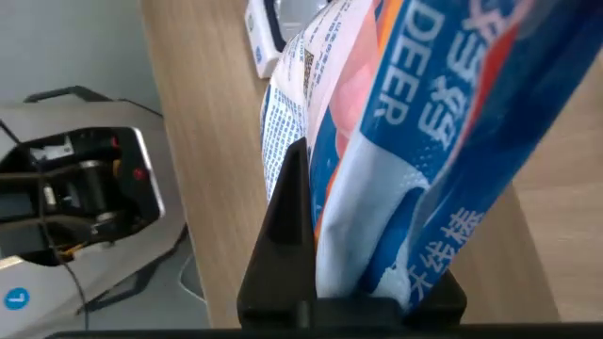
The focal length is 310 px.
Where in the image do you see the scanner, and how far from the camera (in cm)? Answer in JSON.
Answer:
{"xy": [264, 38], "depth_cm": 36.3}

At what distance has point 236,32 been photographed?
39.7 cm

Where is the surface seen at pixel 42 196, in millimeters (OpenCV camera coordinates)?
(-613, 66, 725)

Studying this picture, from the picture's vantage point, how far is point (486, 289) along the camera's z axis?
42.6 centimetres

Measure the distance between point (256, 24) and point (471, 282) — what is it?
0.444 metres

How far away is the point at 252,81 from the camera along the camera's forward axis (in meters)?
0.389

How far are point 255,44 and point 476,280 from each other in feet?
1.423

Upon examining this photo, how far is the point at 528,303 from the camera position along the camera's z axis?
0.438 m

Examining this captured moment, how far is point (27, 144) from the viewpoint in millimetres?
767

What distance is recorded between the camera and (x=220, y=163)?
360 millimetres

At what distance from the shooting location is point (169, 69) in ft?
1.202

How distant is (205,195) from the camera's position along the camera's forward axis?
1.155ft

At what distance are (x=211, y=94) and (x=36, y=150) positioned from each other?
0.701 m

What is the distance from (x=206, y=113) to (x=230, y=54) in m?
0.085

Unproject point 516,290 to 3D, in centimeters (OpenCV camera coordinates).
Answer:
(31.0, 17.5, 43.7)

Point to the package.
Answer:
[425, 141]
